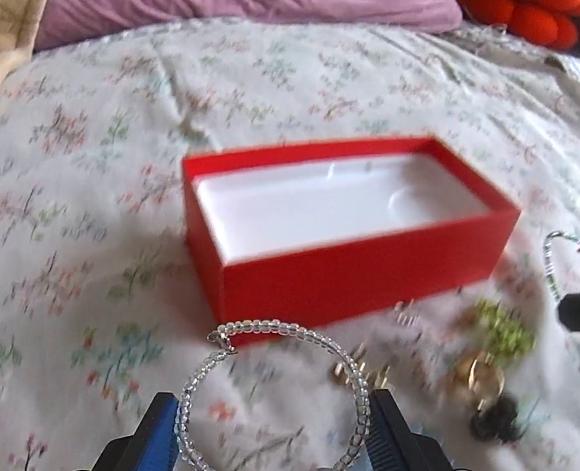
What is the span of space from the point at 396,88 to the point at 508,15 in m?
0.584

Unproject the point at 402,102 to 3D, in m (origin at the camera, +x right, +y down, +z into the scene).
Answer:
(0.122, -0.146, 0.418)

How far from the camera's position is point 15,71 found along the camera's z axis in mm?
387

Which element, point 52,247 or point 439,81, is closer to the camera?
point 52,247

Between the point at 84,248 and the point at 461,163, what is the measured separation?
9.72 inches

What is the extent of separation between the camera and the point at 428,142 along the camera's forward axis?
27.6 centimetres

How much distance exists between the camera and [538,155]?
0.374 metres

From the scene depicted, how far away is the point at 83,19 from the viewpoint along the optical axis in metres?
0.511

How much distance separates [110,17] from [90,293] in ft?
1.698

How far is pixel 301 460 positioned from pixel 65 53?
517 mm

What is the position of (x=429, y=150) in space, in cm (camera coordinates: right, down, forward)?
(9.9, -6.2, 27.6)

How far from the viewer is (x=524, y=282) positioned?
0.781ft

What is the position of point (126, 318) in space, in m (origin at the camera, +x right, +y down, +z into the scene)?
(-0.082, 0.041, 0.192)

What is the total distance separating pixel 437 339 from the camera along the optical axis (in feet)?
0.675

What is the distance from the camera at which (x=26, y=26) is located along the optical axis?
17.62 inches

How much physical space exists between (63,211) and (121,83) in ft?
0.589

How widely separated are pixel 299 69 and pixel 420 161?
21.2cm

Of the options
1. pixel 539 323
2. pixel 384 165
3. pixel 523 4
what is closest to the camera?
pixel 539 323

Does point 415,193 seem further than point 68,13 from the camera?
No

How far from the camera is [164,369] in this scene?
17.4 cm

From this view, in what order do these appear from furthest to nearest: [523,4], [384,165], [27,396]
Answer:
1. [523,4]
2. [384,165]
3. [27,396]

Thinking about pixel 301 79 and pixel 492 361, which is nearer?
pixel 492 361

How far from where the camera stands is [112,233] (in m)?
0.241
